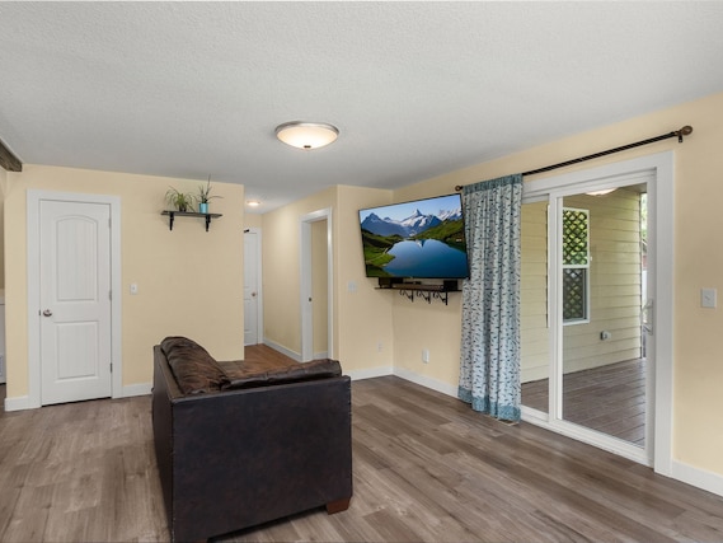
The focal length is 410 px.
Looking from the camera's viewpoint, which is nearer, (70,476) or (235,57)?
(235,57)

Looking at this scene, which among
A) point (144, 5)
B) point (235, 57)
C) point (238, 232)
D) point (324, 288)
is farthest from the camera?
point (324, 288)

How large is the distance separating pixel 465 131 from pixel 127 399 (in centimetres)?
407

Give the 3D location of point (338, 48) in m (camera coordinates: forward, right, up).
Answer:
(1.90, -0.11, 1.03)

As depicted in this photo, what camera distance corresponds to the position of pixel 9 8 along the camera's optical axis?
1.56 metres

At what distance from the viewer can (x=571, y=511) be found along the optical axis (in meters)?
2.28

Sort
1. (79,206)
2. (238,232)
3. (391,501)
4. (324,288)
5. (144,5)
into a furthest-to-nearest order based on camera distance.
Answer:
1. (324,288)
2. (238,232)
3. (79,206)
4. (391,501)
5. (144,5)

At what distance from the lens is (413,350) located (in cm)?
494

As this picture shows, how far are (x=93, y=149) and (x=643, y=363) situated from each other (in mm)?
4603

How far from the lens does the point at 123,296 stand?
13.8 feet

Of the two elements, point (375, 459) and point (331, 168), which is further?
point (331, 168)

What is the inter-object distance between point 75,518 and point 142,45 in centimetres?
241

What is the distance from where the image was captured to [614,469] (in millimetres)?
2759

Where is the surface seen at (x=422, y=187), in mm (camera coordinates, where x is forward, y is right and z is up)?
(4772, 696, 966)

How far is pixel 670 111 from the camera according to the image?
2694 millimetres

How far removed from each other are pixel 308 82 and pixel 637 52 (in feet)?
5.30

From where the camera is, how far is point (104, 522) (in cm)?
212

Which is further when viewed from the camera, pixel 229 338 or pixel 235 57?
pixel 229 338

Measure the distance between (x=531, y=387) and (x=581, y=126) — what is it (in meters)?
2.33

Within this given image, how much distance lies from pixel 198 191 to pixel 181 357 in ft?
8.78

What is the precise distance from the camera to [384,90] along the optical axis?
2.36 metres

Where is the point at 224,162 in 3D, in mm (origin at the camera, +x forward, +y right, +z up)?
(3795, -1281, 1017)

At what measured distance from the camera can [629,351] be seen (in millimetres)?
3311
